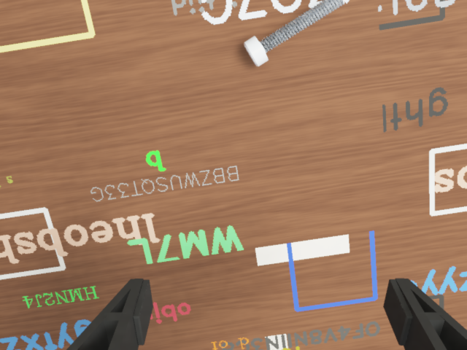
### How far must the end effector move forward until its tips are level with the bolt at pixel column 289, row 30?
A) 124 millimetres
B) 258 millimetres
A

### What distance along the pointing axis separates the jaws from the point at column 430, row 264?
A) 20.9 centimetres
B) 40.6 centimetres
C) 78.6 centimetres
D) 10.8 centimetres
D

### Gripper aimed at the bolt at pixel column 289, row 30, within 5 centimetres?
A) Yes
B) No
B

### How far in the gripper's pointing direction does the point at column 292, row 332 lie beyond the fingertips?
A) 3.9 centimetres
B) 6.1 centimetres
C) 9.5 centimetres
C

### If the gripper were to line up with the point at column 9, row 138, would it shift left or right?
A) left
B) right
A

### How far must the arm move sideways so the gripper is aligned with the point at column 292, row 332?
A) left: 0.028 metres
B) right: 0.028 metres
B

